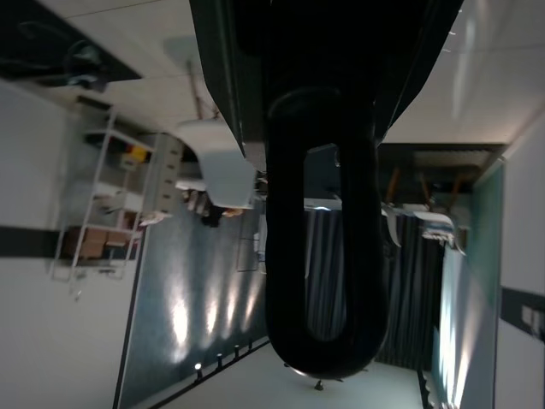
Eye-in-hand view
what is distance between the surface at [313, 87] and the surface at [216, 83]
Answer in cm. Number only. 2.2
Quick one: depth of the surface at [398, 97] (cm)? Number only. 7.3
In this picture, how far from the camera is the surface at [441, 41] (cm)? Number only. 6.6
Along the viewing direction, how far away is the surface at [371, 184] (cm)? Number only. 6.3
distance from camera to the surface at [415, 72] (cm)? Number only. 7.0
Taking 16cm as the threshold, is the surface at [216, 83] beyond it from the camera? No
